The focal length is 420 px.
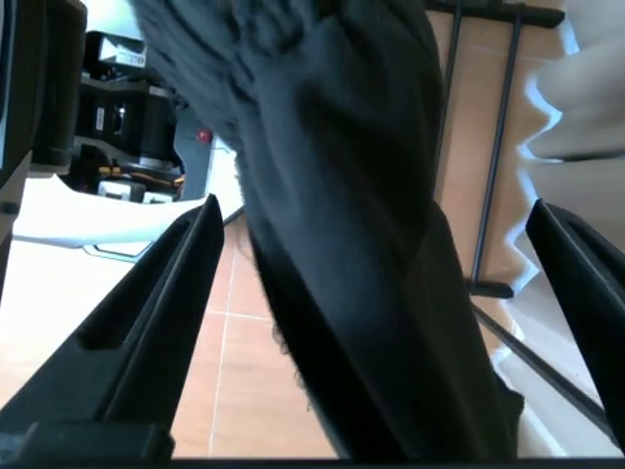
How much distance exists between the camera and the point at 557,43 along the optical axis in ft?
3.619

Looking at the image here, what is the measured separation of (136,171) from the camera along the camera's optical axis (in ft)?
3.499

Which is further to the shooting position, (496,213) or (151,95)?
(496,213)

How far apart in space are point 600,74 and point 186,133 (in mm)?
914

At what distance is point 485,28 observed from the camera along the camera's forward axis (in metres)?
1.108

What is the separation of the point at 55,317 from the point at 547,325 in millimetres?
1329

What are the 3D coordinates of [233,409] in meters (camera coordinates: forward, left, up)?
(1.278, 0.232, -0.525)

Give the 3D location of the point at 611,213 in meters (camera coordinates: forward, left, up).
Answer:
(0.827, -0.626, 0.045)

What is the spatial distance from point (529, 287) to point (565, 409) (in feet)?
1.142

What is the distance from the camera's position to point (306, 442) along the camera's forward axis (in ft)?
4.204

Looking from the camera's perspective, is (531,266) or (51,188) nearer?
(51,188)

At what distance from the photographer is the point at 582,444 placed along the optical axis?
2.579ft

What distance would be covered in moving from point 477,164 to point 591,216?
0.345m

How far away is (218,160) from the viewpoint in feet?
3.087

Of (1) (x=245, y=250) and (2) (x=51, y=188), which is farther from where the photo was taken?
(1) (x=245, y=250)

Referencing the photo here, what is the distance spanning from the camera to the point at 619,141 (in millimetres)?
759

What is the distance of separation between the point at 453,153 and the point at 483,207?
17.9 centimetres

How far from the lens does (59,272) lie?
1.247m

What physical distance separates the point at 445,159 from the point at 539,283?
0.426 meters

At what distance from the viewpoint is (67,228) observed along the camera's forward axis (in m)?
0.979

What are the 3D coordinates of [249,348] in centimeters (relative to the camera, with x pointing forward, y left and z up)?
(125.2, 18.1, -33.4)
